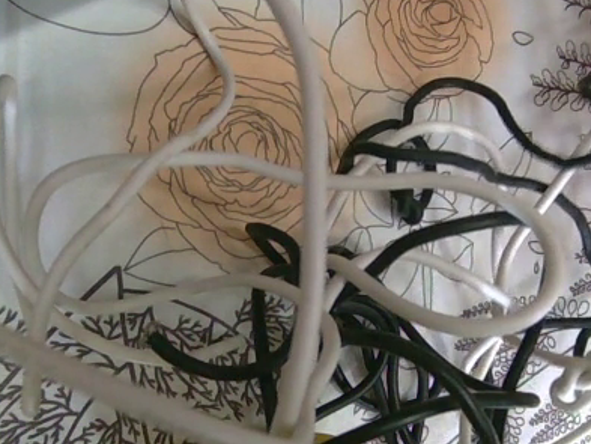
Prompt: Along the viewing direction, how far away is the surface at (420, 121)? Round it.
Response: About 11 centimeters

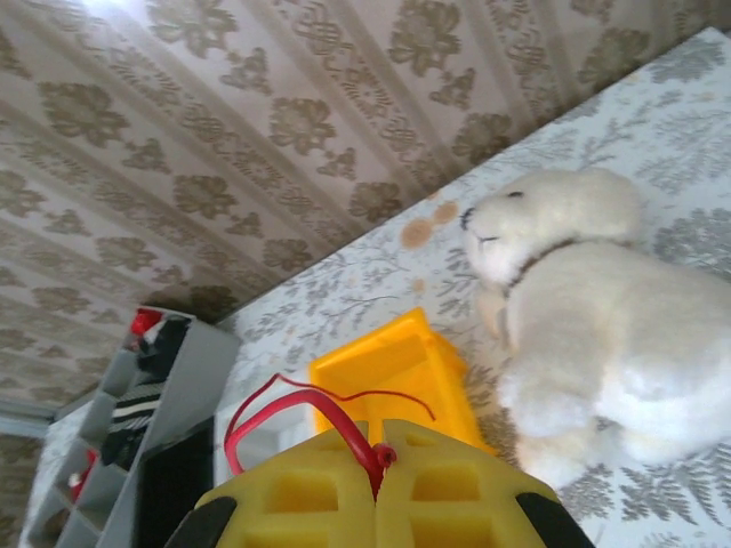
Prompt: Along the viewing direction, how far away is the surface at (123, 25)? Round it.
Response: About 34 centimeters

